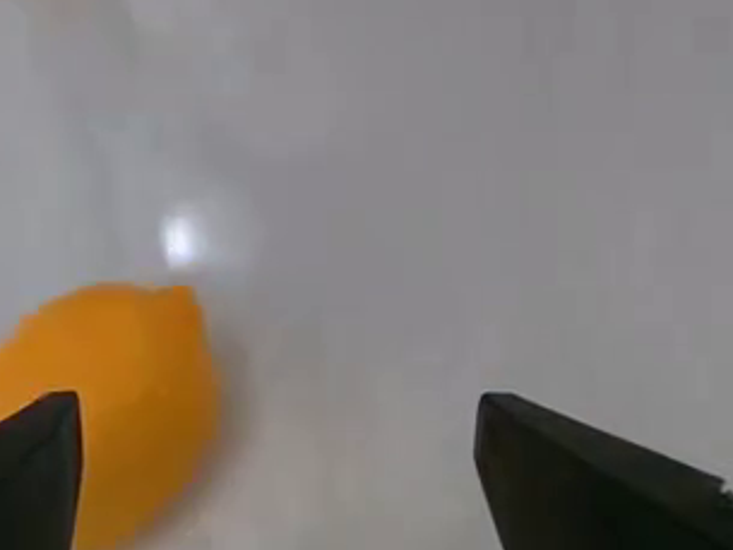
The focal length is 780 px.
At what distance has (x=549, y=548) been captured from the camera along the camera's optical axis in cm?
9.4

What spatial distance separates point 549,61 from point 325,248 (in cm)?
8.3

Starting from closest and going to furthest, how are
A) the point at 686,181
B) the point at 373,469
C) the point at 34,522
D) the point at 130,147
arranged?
the point at 34,522 < the point at 373,469 < the point at 686,181 < the point at 130,147

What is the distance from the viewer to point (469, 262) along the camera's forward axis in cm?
21.2

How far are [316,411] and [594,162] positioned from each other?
0.098 metres

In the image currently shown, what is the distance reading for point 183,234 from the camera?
22.3cm

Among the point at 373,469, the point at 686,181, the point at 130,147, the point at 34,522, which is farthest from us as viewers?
the point at 130,147

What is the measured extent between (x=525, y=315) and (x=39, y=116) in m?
0.165

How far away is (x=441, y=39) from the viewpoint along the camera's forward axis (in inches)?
9.47

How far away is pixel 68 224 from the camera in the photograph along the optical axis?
9.01 inches

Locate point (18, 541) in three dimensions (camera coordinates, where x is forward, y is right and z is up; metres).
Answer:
(0.075, -0.036, -0.028)

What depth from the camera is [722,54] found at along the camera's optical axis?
9.00 inches

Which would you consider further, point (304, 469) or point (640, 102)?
point (640, 102)

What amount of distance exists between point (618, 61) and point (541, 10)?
1.07 inches

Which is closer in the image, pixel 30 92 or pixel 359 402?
pixel 359 402

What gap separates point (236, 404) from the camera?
202 millimetres

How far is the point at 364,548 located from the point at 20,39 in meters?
0.206

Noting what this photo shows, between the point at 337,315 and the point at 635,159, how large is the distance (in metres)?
0.087

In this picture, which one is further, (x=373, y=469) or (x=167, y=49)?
(x=167, y=49)

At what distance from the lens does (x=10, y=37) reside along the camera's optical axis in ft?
0.860

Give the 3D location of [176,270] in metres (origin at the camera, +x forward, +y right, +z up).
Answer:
(0.219, -0.055, 0.001)

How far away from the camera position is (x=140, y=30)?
256 mm

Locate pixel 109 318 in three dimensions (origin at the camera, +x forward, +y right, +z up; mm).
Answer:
(167, -57, -10)
